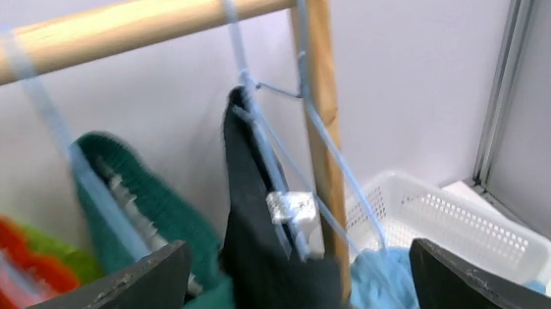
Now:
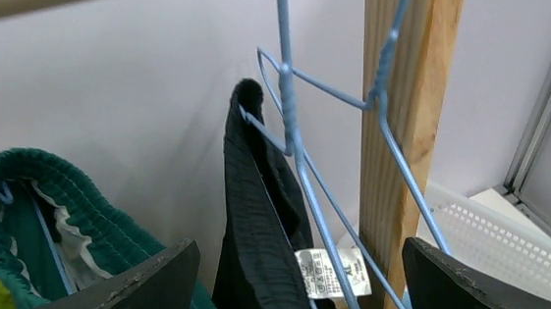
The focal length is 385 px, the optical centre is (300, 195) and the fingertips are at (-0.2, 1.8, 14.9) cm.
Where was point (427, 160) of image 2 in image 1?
[335, 123]
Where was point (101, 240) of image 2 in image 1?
[144, 195]
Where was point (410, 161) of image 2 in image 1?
[325, 125]
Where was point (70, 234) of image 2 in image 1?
[122, 194]
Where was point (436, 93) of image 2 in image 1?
[329, 83]
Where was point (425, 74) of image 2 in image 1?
[320, 72]
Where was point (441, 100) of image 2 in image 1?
[335, 87]
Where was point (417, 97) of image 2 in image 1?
[319, 85]
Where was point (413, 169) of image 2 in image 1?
[329, 130]
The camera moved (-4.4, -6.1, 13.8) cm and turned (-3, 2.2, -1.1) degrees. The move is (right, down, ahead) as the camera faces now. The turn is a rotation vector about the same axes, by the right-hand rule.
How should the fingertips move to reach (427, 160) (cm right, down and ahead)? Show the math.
Same point in image 1: (335, 123)
Lens distortion: small
Without the rotation = (335, 123) rotated by (3, -2.2, 1.1) degrees = (322, 103)
Disparity in x = 322 − 427 = -105 px
Pixels from centre = 322 − 300 = 22 px
Depth = (focal length × move right − pixels from centre × move ahead) / disparity = (385 × (-4.4) − 22 × 13.8) / (-105) = (-1694 − 303.6) / (-105) = -1997.6 / (-105) = 19.0 cm
Right of the camera = (x − centre x) × depth / focal length = (427 − 300) × 19.0 / 385 = 6.3 cm
Down from the camera = (y − centre y) × depth / focal length = (160 − 195) × 19.0 / 385 = -1.7 cm
Offset = (right, down, depth) − fingertips = (6.3, -1.7, 19.0) − (-0.2, 1.8, 14.9) = (6.5, -3.5, 4.1) cm
Between the fingers? no
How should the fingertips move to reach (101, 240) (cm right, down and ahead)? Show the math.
Same point in image 1: (144, 195)
Lens distortion: small
Without the rotation = (144, 195) rotated by (3, -2.2, 1.1) degrees = (126, 171)
Disparity in y = 171 − 240 = -69 px
Pixels from centre = 171 − 195 = -24 px
Depth = (focal length × move down − pixels from centre × move ahead) / disparity = (385 × (-6.1) − (-24) × 13.8) / (-69) = (-2348.5 − (-331.2)) / (-69) = -2017.3 / (-69) = 29.2 cm
Right of the camera = (x − centre x) × depth / focal length = (101 − 300) × 29.2 / 385 = -15.1 cm
Down from the camera = (y − centre y) × depth / focal length = (240 − 195) × 29.2 / 385 = 3.4 cm
Offset = (right, down, depth) − fingertips = (-15.1, 3.4, 29.2) − (-0.2, 1.8, 14.9) = (-14.9, 1.6, 14.3) cm
Between the fingers? no
